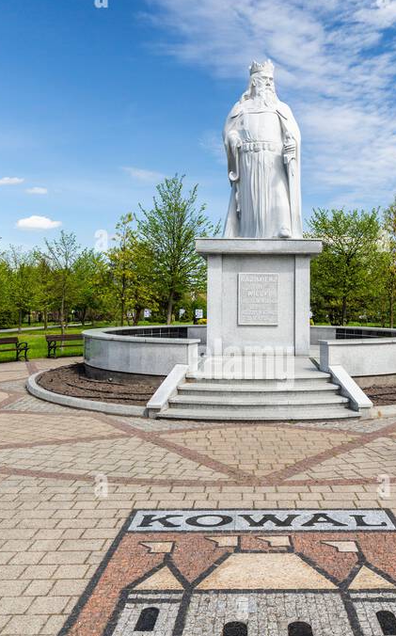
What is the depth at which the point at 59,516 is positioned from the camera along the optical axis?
22.5 ft

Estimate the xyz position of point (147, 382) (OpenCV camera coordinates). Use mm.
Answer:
(-1225, 1607, 15537)

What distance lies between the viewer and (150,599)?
4779 mm

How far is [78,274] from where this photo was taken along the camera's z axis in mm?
49615

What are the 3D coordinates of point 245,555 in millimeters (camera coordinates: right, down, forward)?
(434, 2203, 5620)

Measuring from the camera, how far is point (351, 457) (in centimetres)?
938

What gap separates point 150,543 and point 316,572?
1710 mm

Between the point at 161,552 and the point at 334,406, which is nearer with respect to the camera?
the point at 161,552

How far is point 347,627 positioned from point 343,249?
34.5 metres

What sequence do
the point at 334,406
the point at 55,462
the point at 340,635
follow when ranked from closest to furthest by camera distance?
1. the point at 340,635
2. the point at 55,462
3. the point at 334,406

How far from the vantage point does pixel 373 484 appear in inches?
310

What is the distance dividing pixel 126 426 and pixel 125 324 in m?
26.2

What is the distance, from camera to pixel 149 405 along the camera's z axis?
12.9 m

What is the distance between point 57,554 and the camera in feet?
18.9

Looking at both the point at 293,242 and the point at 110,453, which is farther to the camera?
the point at 293,242

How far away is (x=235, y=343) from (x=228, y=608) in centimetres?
1151

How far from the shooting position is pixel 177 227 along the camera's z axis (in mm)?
33044

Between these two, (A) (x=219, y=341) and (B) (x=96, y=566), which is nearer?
(B) (x=96, y=566)

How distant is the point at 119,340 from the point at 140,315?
25.1 m

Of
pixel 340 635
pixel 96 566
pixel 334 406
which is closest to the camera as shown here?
pixel 340 635

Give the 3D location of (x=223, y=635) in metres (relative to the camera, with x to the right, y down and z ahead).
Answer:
(0.17, 2.23, 4.19)

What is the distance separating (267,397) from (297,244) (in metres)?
4.35

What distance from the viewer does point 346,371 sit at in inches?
581
